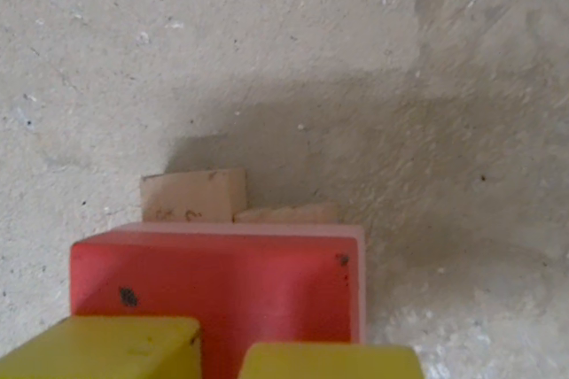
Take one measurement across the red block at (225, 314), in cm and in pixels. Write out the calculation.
Actual size ≈ 6.1 cm
Edges: (73, 314), (362, 314)
Size in pixels = 362 - 73 = 289 px
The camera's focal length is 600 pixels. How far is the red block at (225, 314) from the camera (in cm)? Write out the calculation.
Depth = focal length * actual size / size in pixels = 600 * 6.1 / 289 = 12.7 cm
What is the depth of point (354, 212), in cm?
16.1
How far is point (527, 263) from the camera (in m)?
0.153
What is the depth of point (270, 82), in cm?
16.6
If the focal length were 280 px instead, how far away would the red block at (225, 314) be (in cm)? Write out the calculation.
Depth = focal length * actual size / size in pixels = 280 * 6.1 / 289 = 5.9 cm
